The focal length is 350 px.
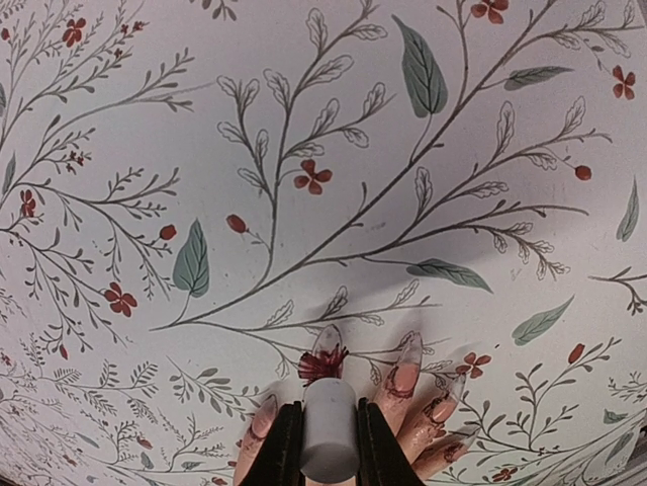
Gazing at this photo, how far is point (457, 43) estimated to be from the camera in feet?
0.312

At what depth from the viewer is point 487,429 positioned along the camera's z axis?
0.145 m

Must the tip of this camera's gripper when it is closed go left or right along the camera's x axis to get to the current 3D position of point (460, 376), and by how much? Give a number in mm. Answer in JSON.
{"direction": "right", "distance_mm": 54}

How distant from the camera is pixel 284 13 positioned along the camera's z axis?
3.86 inches

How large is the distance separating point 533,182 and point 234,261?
0.115 meters

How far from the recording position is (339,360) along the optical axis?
0.134m

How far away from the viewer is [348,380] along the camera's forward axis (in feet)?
0.463

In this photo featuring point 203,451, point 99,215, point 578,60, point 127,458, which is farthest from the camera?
point 127,458

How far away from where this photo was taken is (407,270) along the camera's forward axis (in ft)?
0.401

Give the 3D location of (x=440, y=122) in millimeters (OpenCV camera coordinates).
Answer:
(38, -39, 105)

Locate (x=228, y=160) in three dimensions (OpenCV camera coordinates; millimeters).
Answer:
(-34, -28, 116)

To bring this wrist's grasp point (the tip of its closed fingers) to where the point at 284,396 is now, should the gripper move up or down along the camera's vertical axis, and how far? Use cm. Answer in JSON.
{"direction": "down", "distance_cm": 2.0}

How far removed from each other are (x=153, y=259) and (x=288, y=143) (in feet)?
0.247

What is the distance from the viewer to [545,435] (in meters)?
0.145

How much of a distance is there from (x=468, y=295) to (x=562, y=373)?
74mm

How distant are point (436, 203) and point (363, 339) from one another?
60 mm

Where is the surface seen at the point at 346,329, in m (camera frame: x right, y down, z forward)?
(0.008, 0.035, 0.133)

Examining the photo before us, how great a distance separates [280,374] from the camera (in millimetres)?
144

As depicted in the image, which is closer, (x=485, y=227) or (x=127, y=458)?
(x=485, y=227)

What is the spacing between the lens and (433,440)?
0.149 m

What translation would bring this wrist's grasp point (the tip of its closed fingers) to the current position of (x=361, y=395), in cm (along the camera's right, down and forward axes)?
(1.5, 1.7, 5.0)

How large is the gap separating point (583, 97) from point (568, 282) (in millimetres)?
73

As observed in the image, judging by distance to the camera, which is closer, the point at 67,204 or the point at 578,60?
the point at 578,60

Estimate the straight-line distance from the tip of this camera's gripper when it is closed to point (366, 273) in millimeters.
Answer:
53

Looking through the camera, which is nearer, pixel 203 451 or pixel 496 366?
pixel 496 366

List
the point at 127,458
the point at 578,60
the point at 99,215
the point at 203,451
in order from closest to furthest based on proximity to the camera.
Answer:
the point at 578,60, the point at 99,215, the point at 203,451, the point at 127,458

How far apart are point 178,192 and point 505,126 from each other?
121 mm
